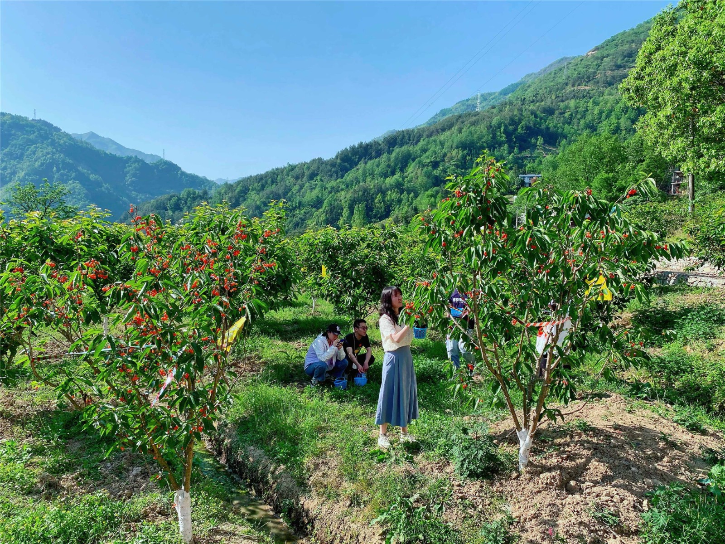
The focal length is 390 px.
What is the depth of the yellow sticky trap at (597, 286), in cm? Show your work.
Opposite edges: (584, 294), (612, 294)
Real span: about 20.7 cm
Span in pixels = 612 - 584 = 28 px
Depth = focal length * real span / span in pixels = 390 * 20.7 / 28 = 288.3 cm
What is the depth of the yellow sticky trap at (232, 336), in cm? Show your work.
Opposite edges: (244, 316), (224, 350)
Real span: about 30.2 cm
Span in pixels = sqrt((244 - 224)^2 + (350 - 316)^2) = 39 px
Depth = focal length * real span / span in pixels = 390 * 30.2 / 39 = 302.0 cm
